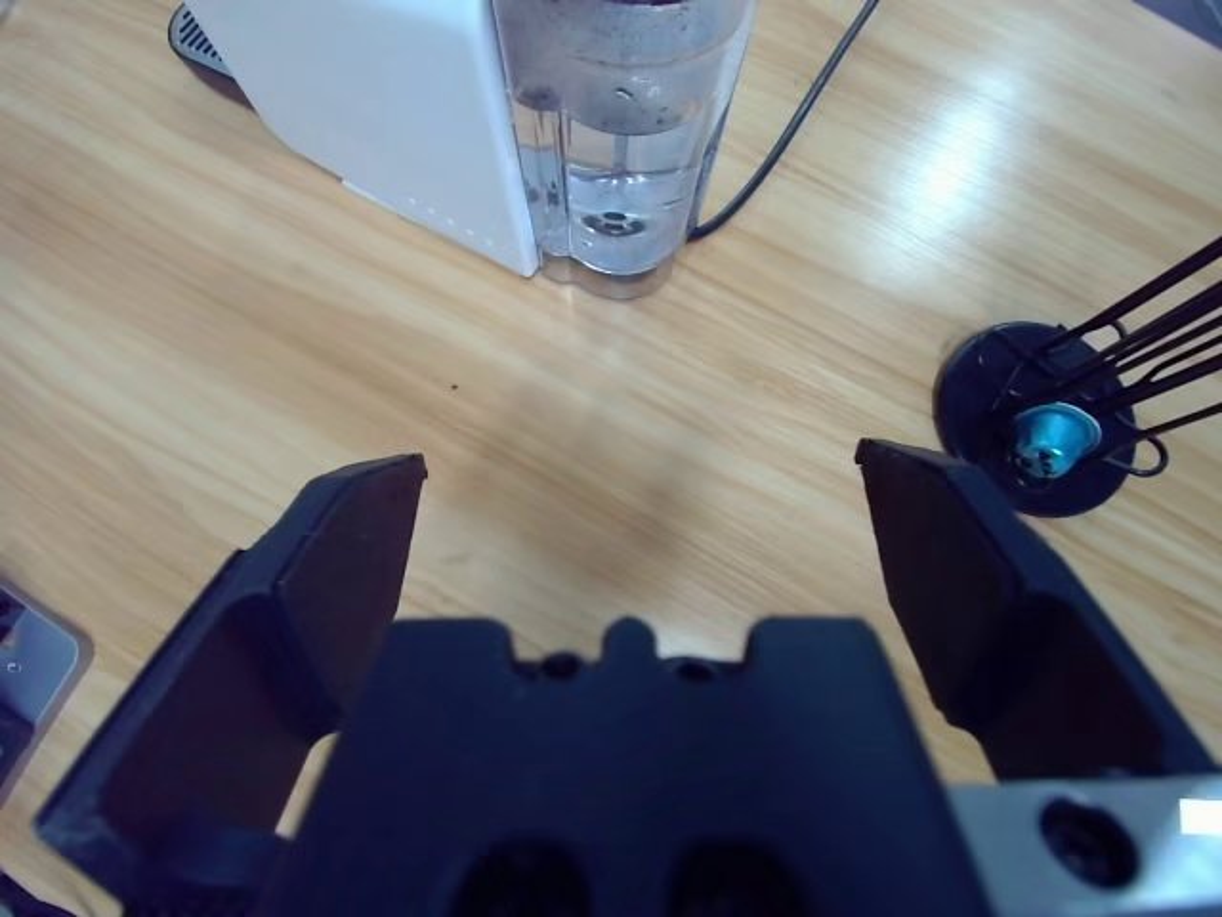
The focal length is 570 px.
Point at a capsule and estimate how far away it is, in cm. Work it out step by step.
Pixel: (1049, 436)
Endpoints: (1024, 411), (1075, 465)
Span in the image = √((1075 - 1024)² + (465 - 411)²) = 74 px
Actual span ≈ 3.4 cm
Depth = focal length × actual span / span in the image = 570 × 3.4 / 74 = 26.2 cm
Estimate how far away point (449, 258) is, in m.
0.318
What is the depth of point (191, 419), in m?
0.292
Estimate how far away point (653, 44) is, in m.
0.171
